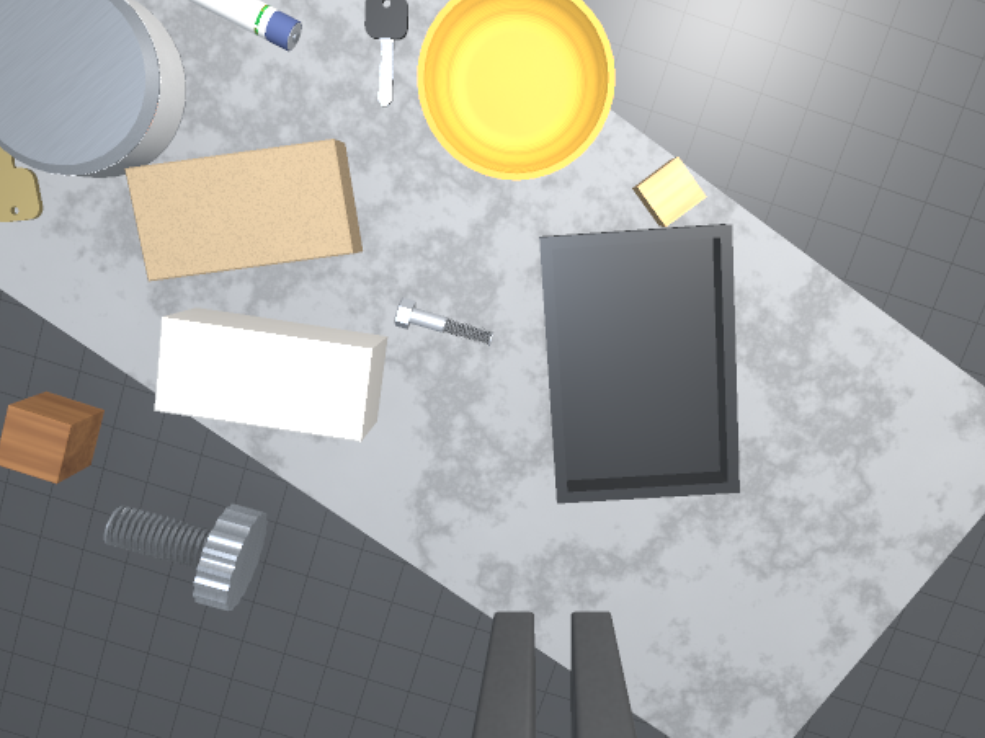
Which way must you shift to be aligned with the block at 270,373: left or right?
Left
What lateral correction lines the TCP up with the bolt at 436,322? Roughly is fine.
5 centimeters left
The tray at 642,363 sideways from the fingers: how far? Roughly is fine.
5 centimeters right
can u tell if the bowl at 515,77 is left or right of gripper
Left
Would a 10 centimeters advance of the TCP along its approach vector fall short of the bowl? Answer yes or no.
Yes
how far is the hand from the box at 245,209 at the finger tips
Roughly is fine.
30 centimeters
